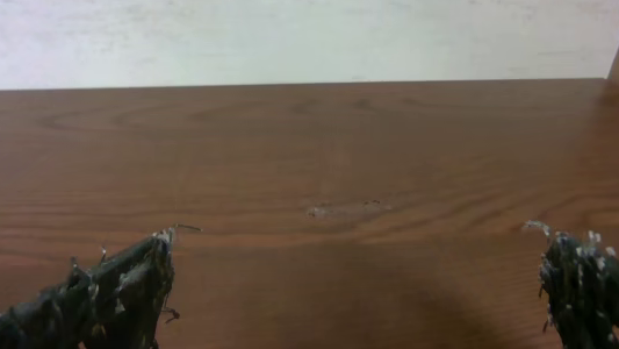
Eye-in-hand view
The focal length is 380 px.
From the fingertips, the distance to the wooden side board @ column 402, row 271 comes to 8.9 inches.
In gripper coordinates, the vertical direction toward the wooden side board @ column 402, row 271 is down.
